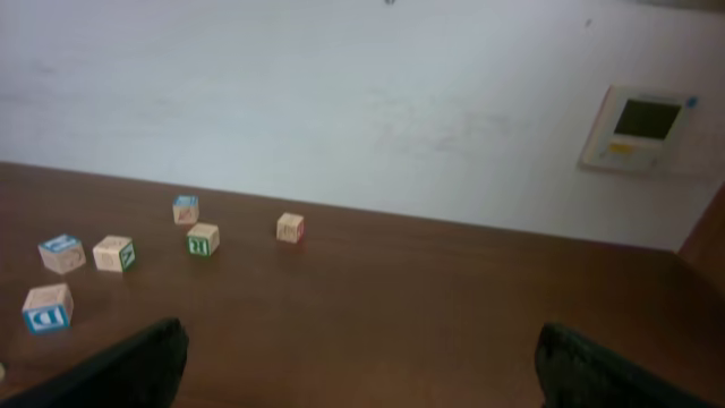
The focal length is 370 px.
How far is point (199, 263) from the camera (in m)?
0.471
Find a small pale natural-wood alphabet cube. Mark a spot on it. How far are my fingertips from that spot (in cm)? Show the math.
Where the fingertips would meet: at (358, 338), depth ≈ 9.5 cm
Small pale natural-wood alphabet cube: at (61, 249), depth ≈ 41.6 cm
Forward = object depth - fingertip depth = 41.6 - 9.5 = 32.1 cm
Right of the fingertips ≈ -34.0 cm
Down from the fingertips ≈ 1.9 cm
Total distance = √(forward² + right² + down²) = √(32.1² + (-34.0)² + 1.9²) = 46.8 cm
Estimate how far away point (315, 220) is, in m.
0.604
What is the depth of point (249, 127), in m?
0.602
